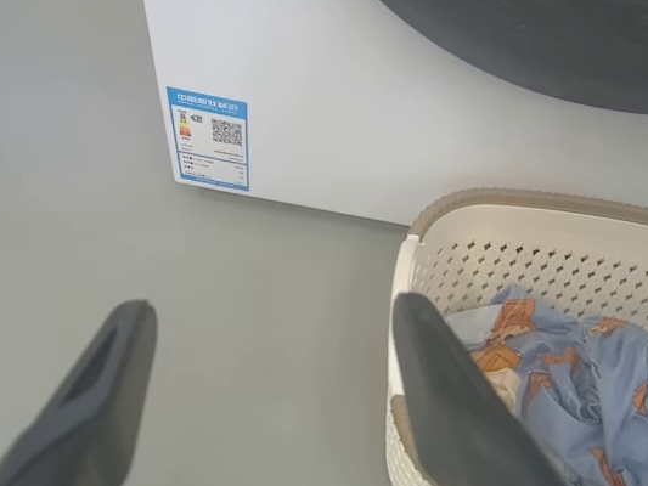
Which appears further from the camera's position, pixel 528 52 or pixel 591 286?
pixel 591 286

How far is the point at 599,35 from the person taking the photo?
0.321 metres

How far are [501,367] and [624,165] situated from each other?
171mm

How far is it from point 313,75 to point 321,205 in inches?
5.77

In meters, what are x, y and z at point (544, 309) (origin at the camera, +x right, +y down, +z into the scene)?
(0.165, 0.050, 0.468)

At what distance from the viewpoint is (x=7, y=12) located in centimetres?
67.6

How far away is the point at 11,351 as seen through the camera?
0.453 m

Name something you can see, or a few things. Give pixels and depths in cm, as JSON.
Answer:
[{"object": "basket", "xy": [604, 213], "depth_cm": 42.3}]

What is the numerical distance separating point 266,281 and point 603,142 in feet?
0.913

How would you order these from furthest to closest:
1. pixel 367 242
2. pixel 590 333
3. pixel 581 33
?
pixel 367 242 > pixel 590 333 > pixel 581 33

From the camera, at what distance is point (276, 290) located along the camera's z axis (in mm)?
508

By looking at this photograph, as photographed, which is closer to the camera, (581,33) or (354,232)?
(581,33)

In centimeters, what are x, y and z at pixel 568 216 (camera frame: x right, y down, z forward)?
(16.8, -1.8, 42.5)

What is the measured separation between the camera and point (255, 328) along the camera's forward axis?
48.6 centimetres

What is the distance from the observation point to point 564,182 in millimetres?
464

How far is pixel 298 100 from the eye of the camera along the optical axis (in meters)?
0.436

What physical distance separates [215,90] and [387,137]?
13.3 cm

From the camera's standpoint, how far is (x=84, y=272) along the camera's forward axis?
497 millimetres
